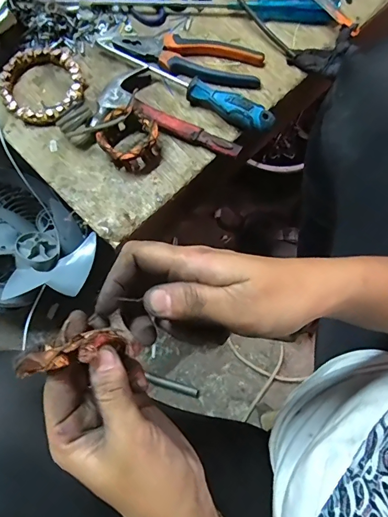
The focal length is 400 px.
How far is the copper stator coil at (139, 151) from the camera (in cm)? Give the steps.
Edge pixels: (119, 122), (155, 168)
Real size parallel to the image plane ≈ 6.8 cm
Apparent size = sqrt((155 - 119)^2 + (168 - 122)^2) = 58 px
Distance = focal length * real size / apparent size = 400 * 6.8 / 58 = 46.9 cm
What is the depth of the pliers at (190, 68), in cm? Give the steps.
Edge pixels: (115, 36), (263, 66)
Real size parallel to the image plane ≈ 19.1 cm
Apparent size = sqrt((263 - 115)^2 + (66 - 36)^2) = 151 px
Distance = focal length * real size / apparent size = 400 * 19.1 / 151 = 50.6 cm
